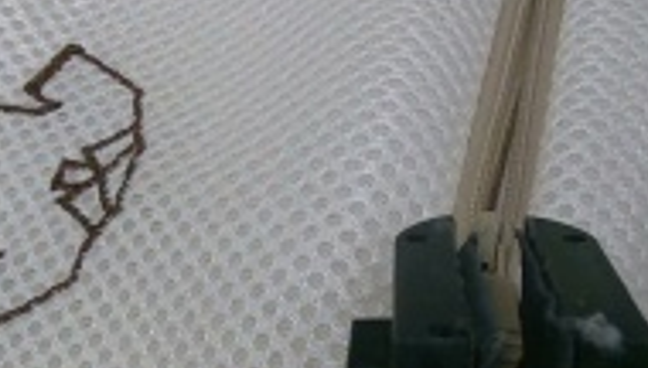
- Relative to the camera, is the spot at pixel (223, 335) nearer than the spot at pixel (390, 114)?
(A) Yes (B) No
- (A)
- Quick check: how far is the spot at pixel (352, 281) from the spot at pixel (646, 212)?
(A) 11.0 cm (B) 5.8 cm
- (B)
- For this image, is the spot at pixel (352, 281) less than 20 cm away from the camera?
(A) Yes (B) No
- (A)
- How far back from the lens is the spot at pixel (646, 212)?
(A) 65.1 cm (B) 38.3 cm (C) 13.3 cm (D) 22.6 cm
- (C)
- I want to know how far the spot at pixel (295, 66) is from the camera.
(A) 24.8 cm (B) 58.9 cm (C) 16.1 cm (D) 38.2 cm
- (C)
